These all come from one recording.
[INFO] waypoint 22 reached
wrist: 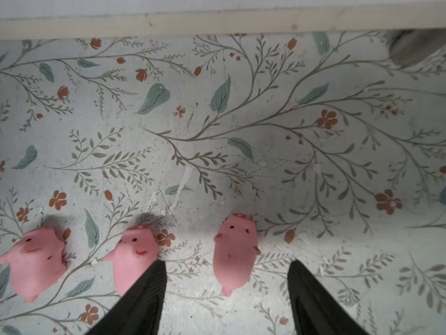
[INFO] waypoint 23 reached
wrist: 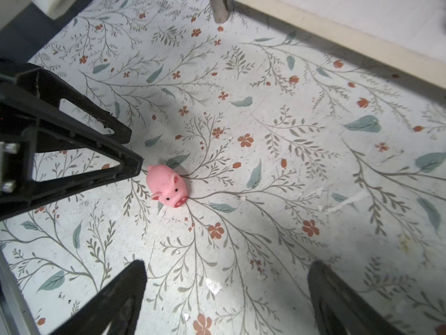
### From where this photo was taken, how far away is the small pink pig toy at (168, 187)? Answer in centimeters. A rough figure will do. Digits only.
18

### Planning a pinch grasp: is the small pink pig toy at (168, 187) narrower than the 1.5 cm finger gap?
Nope

